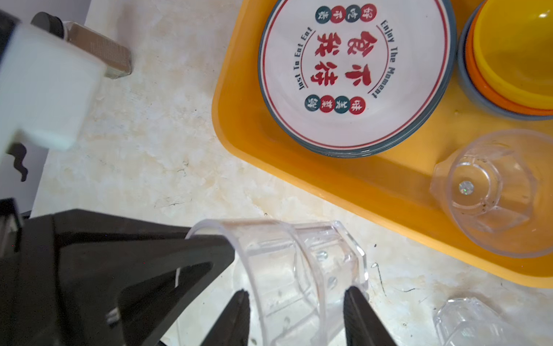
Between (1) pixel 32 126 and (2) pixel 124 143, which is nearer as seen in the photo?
(1) pixel 32 126

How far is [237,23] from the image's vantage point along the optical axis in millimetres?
259

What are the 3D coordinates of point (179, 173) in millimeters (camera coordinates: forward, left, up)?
(377, 141, 0)

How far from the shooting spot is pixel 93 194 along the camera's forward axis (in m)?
0.440

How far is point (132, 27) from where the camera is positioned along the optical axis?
1.348ft

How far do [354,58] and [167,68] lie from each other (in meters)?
0.284

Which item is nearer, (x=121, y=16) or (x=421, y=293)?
(x=421, y=293)

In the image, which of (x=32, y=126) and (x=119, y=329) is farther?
(x=119, y=329)

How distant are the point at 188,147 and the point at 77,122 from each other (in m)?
0.301

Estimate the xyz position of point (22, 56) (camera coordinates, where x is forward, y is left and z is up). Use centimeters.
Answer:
(6.9, 6.6, 2.9)

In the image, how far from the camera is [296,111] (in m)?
0.276

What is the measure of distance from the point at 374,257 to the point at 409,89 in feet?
0.577

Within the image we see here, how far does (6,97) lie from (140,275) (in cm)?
7.4

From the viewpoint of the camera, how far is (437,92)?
0.210m

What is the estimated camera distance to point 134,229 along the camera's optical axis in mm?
129

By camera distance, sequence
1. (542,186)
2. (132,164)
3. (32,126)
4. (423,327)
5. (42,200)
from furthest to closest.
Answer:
(42,200) → (132,164) → (423,327) → (542,186) → (32,126)

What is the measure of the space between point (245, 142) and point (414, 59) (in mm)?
194

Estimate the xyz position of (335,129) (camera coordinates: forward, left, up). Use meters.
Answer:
(0.259, -0.065, 0.044)

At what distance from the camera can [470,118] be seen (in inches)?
9.34

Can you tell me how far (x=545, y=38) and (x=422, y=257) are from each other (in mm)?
218

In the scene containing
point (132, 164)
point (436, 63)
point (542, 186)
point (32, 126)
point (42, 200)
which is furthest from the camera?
point (42, 200)

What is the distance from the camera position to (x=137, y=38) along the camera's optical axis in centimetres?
40.8

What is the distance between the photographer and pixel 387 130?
0.231m
